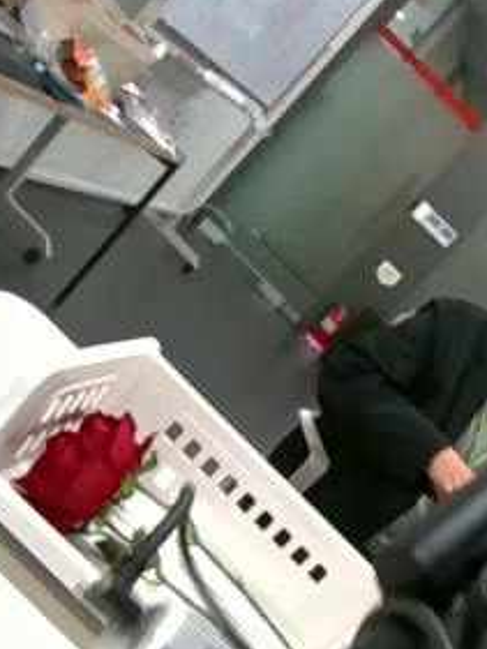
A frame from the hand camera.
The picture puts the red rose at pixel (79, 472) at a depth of 0.74 m.
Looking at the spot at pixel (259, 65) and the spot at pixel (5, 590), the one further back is the spot at pixel (259, 65).
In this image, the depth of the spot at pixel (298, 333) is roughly 5.92 m.
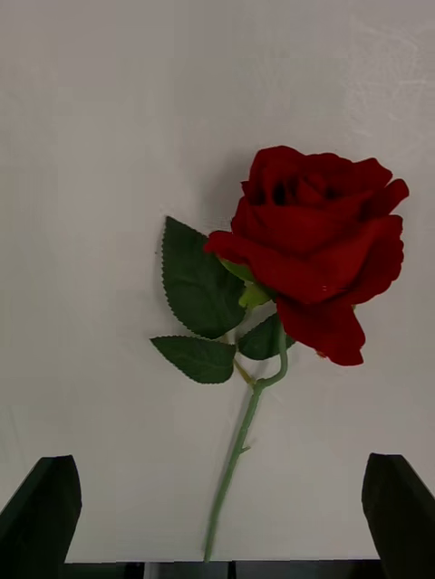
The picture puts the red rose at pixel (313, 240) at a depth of 0.15 m.
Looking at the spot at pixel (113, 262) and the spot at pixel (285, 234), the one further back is the spot at pixel (113, 262).
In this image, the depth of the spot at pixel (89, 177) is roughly 0.19 m.
